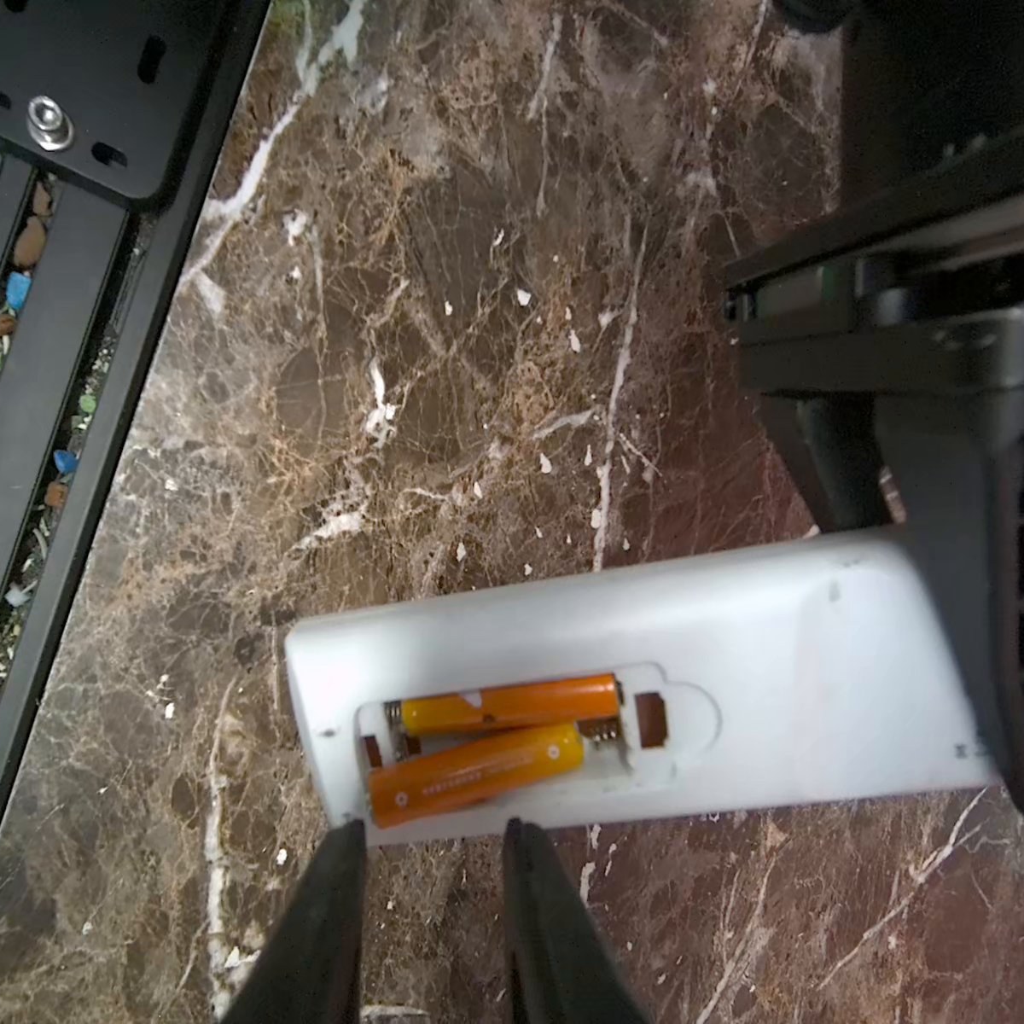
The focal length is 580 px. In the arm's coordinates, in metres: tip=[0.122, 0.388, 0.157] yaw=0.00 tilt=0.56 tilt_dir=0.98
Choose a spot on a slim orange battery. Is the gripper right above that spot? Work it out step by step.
Slim orange battery: at (422, 787)
Spot straight below the gripper: (390, 803)
Offset right in the picture ≈ 0.007 m
Offset up in the picture ≈ 0.003 m
Picture right, in the arm's axes = (cos(yaw), sin(yaw)) = (cos(0.00), sin(0.00)) = (1.000, 0.000)
Picture up, in the arm's axes = (-sin(yaw), cos(yaw)) = (0.000, 1.000)
Move = offset right × picture right + offset up × picture up = 0.007 × (1.000, 0.000) + 0.003 × (0.000, 1.000) = (0.007, 0.003) m
Goal = tip + move = (0.122, 0.388) + (0.007, 0.003) = (0.129, 0.391) m
Length of the move = √(0.007² + 0.003²) = 0.008 m
Lined up (within 0.02 m)? 0.008 < 0.02, so yes
